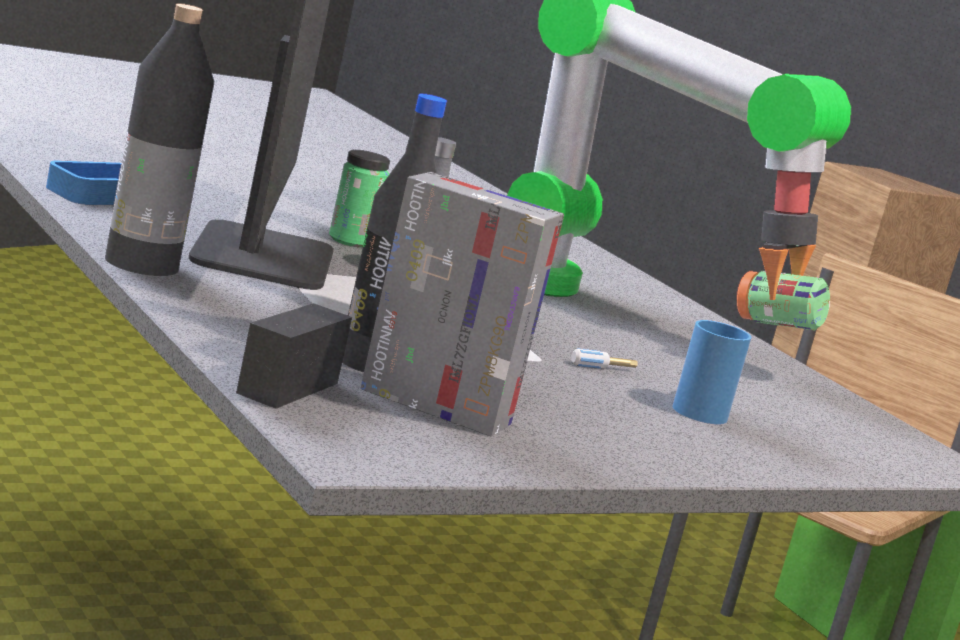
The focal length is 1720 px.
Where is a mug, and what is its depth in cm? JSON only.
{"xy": [711, 372], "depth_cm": 195.4}
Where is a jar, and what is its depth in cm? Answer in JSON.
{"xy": [357, 195], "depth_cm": 234.8}
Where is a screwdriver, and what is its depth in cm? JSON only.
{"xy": [598, 359], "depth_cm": 206.9}
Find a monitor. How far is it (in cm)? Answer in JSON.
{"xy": [276, 246], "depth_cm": 223.7}
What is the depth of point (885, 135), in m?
5.064
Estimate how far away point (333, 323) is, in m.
1.746
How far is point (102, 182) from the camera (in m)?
2.264
